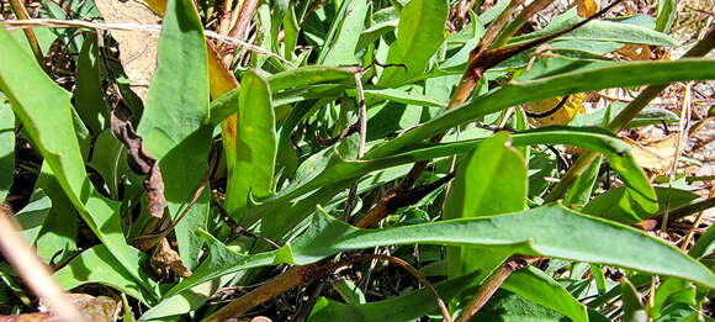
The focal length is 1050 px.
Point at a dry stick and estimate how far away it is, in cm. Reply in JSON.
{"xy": [361, 141], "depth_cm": 41.9}
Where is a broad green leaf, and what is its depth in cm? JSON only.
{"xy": [467, 144], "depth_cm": 40.4}
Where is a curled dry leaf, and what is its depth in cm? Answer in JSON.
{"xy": [141, 162], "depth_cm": 38.8}
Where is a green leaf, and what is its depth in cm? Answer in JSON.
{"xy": [391, 305], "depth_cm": 43.1}
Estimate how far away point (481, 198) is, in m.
0.384
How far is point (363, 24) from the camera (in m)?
0.534
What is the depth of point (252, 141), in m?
0.410
